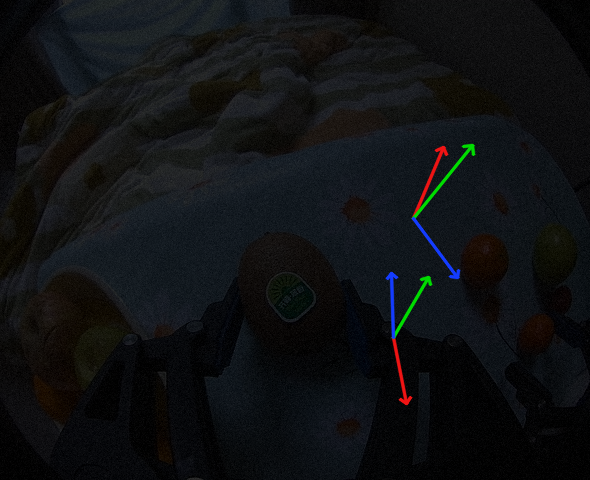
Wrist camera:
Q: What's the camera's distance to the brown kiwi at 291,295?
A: Looks like 9.1 cm.
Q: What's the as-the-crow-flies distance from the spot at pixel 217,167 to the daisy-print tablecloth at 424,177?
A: About 26.0 cm.
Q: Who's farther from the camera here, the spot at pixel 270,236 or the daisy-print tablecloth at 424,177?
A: The daisy-print tablecloth at 424,177, by depth.
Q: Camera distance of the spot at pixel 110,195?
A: Close to 38.1 cm.
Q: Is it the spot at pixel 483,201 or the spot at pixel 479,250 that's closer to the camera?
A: Going with the spot at pixel 479,250.
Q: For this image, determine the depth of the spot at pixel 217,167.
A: Depth: 30.1 cm.
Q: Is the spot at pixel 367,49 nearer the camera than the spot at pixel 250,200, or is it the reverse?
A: The spot at pixel 250,200 is closer to the camera.
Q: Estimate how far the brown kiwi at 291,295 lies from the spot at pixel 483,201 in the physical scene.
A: Straight line: 17.8 cm.
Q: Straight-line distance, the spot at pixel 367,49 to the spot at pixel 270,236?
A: Just about 73.7 cm.
